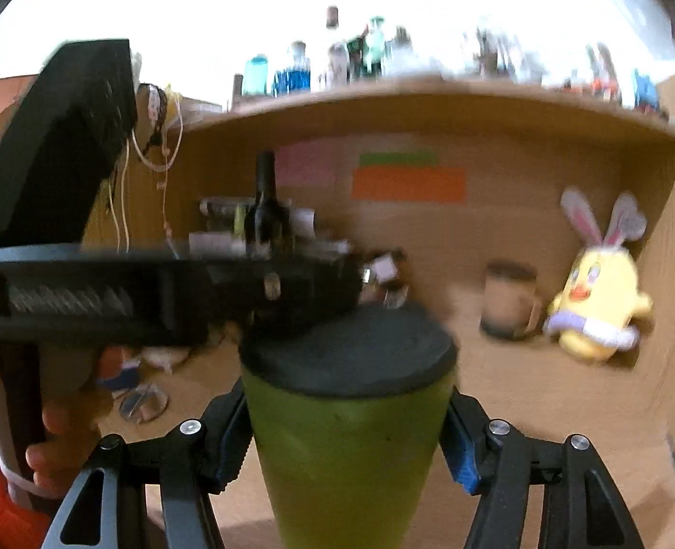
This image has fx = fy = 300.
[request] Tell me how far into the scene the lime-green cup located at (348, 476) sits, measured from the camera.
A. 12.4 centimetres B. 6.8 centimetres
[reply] B
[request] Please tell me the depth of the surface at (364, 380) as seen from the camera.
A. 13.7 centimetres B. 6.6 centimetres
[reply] B
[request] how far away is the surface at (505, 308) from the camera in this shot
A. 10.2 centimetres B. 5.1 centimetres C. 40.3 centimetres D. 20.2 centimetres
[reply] C
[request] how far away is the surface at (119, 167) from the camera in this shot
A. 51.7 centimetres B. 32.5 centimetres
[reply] B
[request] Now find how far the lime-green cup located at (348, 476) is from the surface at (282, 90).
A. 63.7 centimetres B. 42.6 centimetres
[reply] B
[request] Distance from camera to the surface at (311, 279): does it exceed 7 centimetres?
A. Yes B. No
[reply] A
